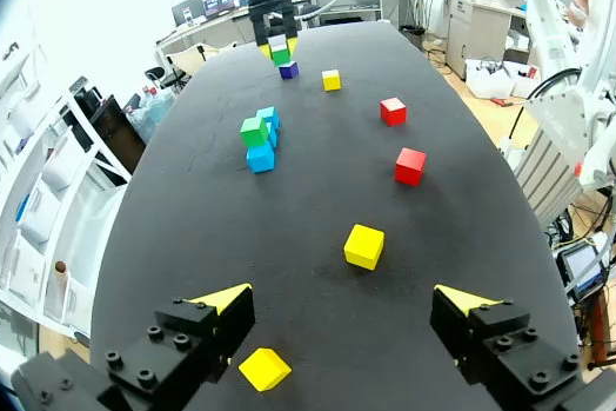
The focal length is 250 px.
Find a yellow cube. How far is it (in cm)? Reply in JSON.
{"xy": [362, 249], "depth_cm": 22.7}
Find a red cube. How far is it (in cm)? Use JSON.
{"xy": [409, 164], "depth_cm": 28.0}
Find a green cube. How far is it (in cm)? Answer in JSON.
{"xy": [253, 131], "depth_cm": 30.5}
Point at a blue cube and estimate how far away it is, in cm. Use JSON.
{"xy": [261, 157], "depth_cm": 31.8}
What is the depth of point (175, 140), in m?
0.429
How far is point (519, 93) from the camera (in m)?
1.593
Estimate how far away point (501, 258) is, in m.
0.229
